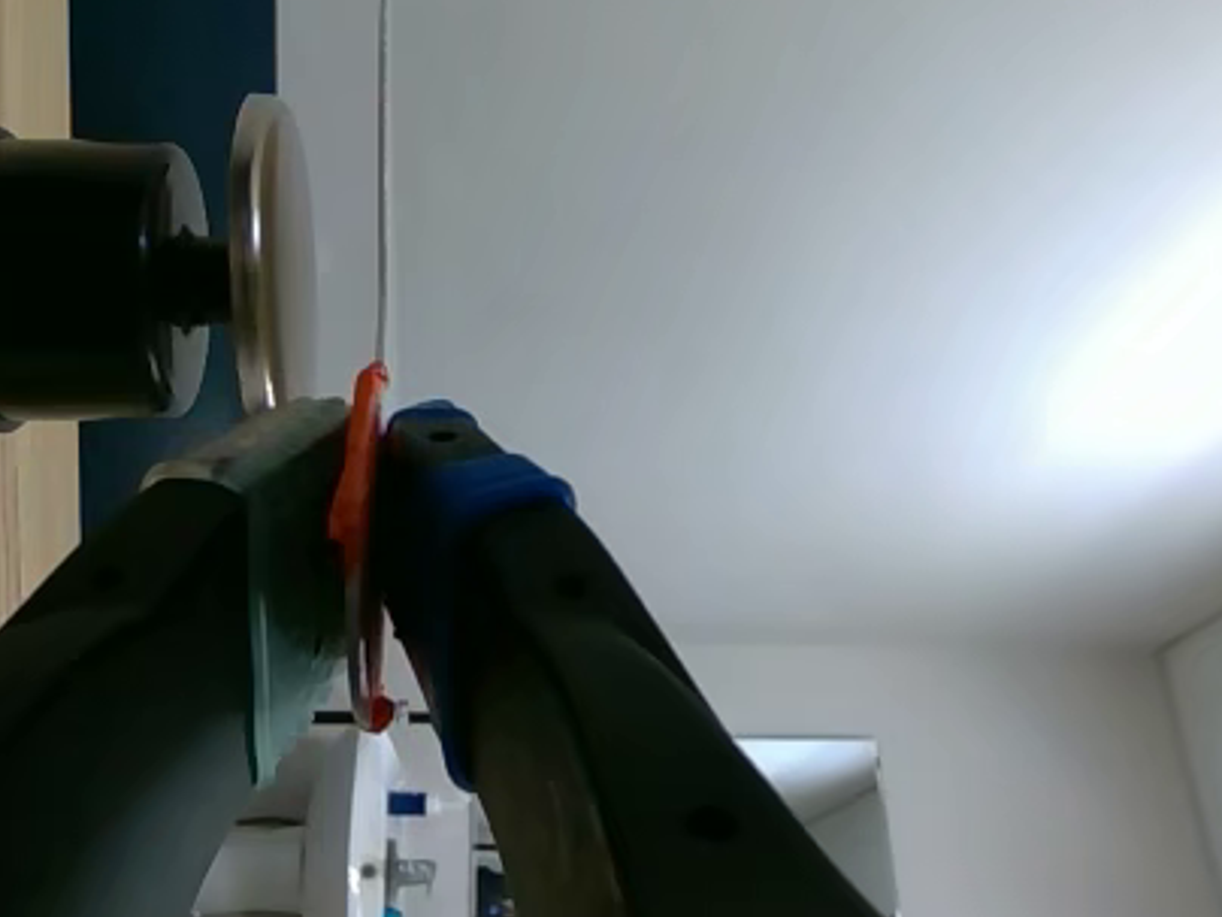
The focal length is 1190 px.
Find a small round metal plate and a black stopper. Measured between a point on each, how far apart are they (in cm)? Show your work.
Small round metal plate: at (273, 252), depth ≈ 13.6 cm
Black stopper: at (80, 273), depth ≈ 13.9 cm
Offset across the image ≈ 2.4 cm
Depth offset = 13.9 - 13.6 = 0.3 cm
Total distance = sqrt(offset across the image^2 + depth offset^2) = sqrt(2.4^2 + 0.3^2) = 2.4 cm
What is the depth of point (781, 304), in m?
1.51
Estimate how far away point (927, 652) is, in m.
2.61
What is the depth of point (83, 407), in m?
0.15
